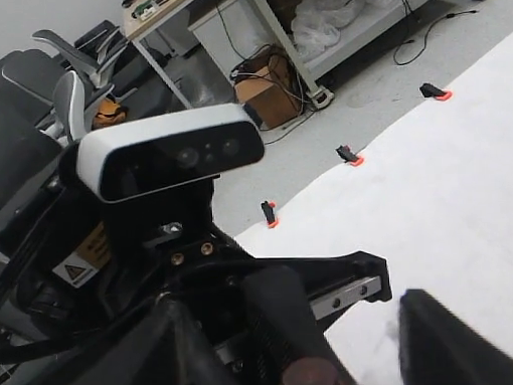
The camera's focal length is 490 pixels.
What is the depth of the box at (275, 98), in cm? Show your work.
Physical span ≈ 28.0 cm
Edges: (256, 72), (290, 118)
Apparent span = √((290 - 256)² + (118 - 72)²) = 57 px
Depth = focal length · physical span / apparent span = 490 · 28.0 / 57 = 240.7 cm
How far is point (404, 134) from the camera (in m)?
0.693
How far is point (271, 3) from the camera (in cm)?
235.2
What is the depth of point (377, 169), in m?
0.671
